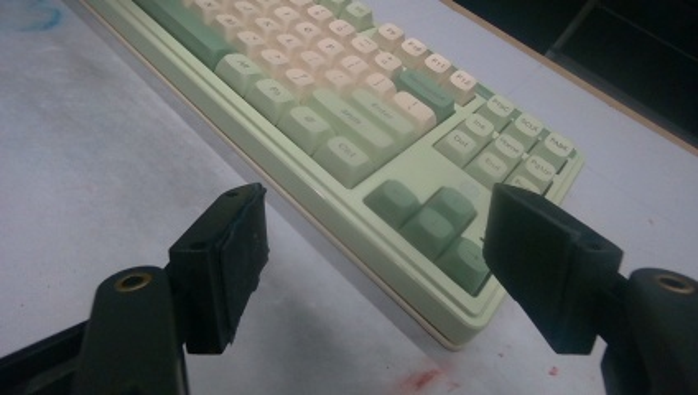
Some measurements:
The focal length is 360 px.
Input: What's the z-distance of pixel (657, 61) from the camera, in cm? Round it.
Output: 125 centimeters
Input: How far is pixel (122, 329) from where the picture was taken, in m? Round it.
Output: 0.05 meters
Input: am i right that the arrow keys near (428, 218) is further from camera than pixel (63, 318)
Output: yes
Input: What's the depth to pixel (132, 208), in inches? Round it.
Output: 5 inches
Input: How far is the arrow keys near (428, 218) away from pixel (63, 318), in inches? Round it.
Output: 5 inches
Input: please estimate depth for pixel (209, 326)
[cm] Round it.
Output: 7 centimeters
